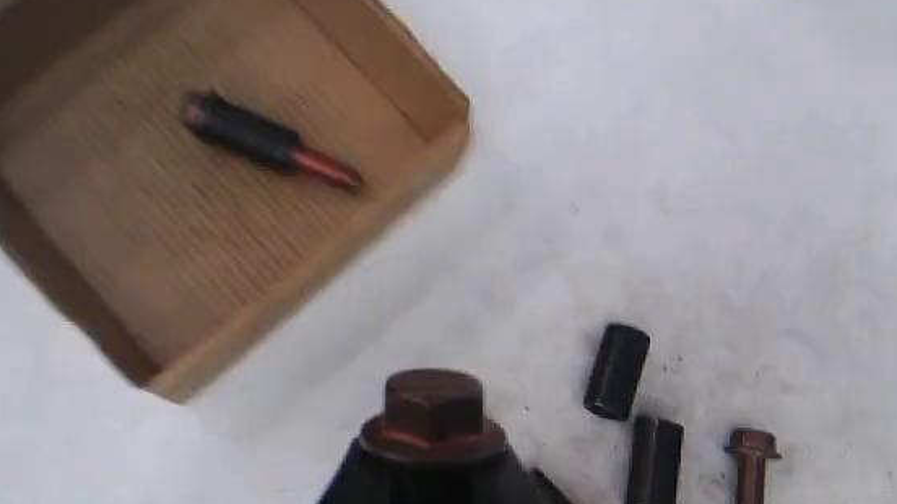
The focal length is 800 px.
required jaw opening for the black sleeve at 616,371 (millimetres) = 18
the black sleeve at 616,371 length estimate (millimetres) = 36
closer to viewer the white worktop at 736,106 vs the black sleeve at 616,371 = black sleeve
